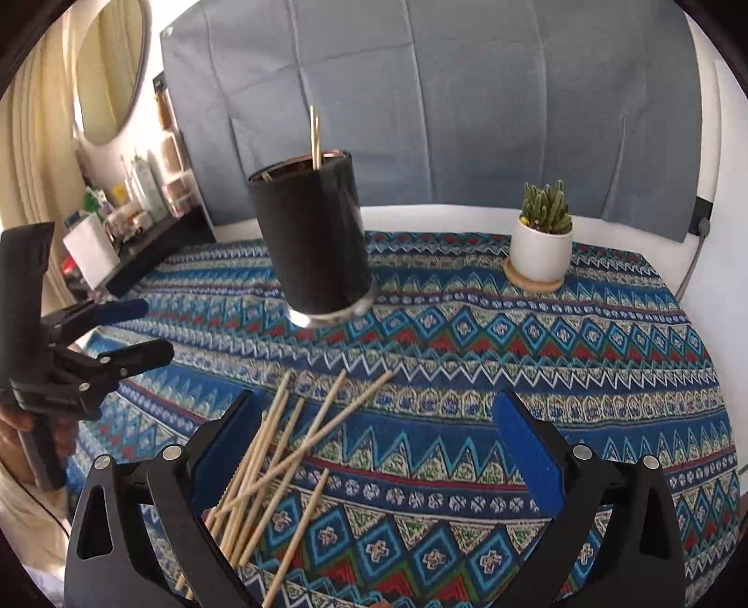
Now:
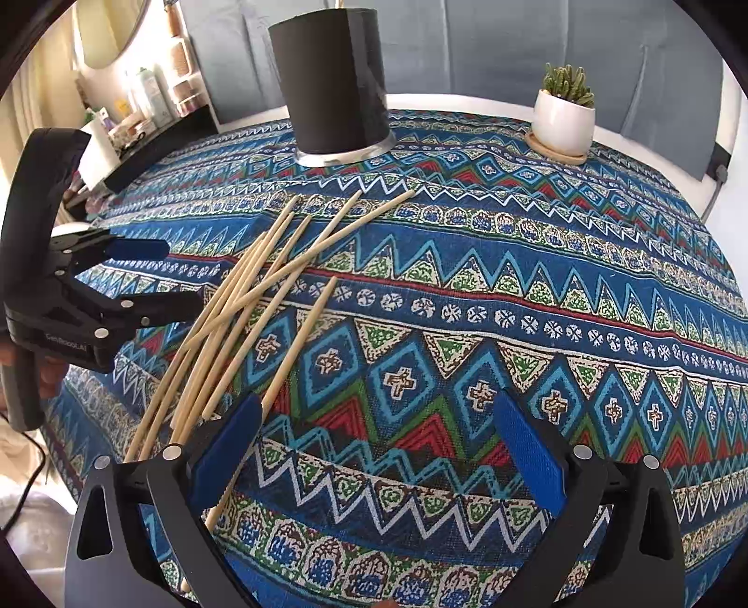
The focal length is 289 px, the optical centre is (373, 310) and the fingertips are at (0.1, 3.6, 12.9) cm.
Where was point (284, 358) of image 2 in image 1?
[296, 530]
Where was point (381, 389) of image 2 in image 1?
[364, 555]
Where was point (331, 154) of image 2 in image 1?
[317, 314]
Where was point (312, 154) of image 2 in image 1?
[301, 313]
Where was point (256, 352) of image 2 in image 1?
[274, 523]
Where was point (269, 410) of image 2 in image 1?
[288, 565]
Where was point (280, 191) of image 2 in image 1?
[274, 363]
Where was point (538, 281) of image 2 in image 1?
[492, 462]
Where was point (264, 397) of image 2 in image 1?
[284, 556]
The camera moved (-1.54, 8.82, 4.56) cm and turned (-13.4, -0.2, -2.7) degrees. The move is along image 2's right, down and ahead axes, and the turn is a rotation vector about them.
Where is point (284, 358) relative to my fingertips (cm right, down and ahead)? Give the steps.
In image 1: (296, 530)
Lens distortion: too large to triangulate
Estimated depth ≈ 13.9 cm
Right of the camera ≈ -4.4 cm
Down from the camera ≈ 2.4 cm
Offset = (right, down, depth) - fingertips = (-4.4, 2.4, 13.9) - (0.1, 3.6, 12.9) = (-4.5, -1.2, 1.0) cm
Would the fingertips close on that exact spot? maybe
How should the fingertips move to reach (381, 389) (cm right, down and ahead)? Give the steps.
In image 1: (364, 555)
Lens distortion: too large to triangulate
Estimated depth ≈ 12.6 cm
Right of the camera = (x - centre x) × depth / focal length = (381 - 373) × 12.6 / 289 = 0.3 cm
Down from the camera = (y - centre y) × depth / focal length = (389 - 310) × 12.6 / 289 = 3.4 cm
Offset = (right, down, depth) - fingertips = (0.3, 3.4, 12.6) - (0.1, 3.6, 12.9) = (0.2, -0.2, -0.3) cm
Would the fingertips close on that exact spot? yes
